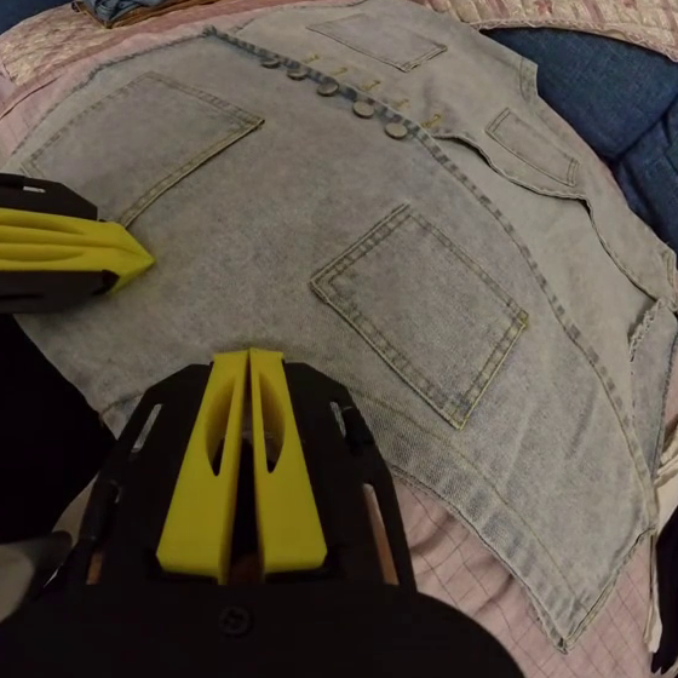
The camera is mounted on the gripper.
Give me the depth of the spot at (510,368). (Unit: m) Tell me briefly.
The spot at (510,368) appears at a camera distance of 0.420 meters.
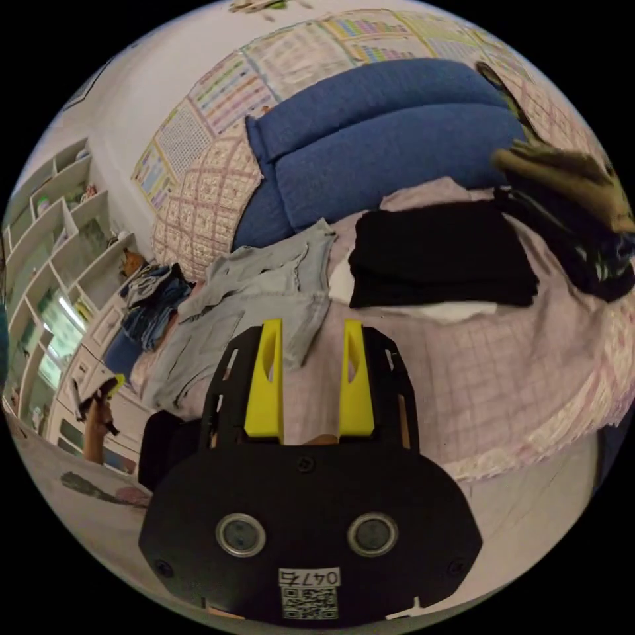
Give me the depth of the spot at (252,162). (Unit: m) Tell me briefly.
The spot at (252,162) appears at a camera distance of 0.983 meters.
